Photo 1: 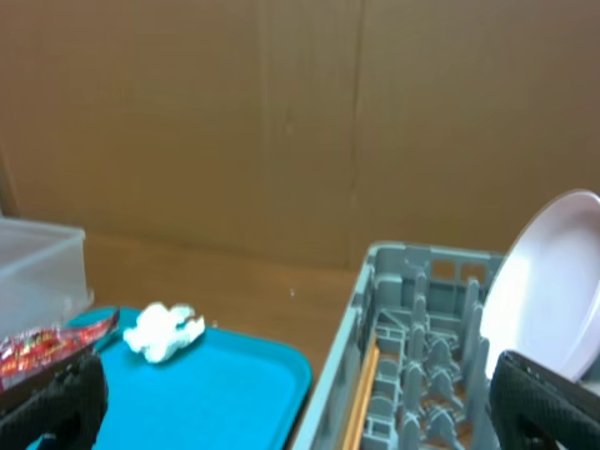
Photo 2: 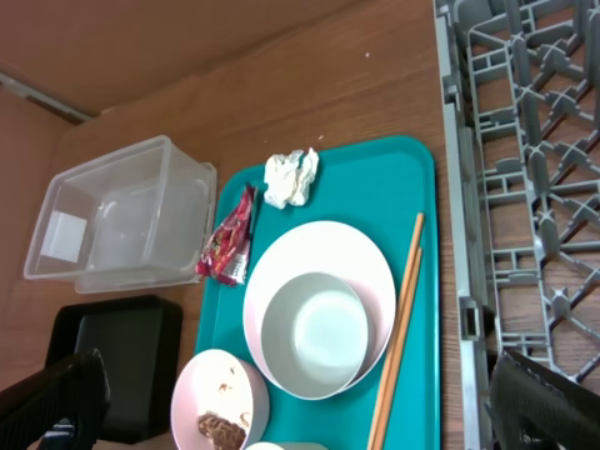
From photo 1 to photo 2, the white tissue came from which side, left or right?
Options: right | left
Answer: left
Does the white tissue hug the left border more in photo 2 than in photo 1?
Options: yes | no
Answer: no
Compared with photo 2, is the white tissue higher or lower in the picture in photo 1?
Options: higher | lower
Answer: lower
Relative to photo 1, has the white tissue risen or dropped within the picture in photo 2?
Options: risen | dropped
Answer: risen
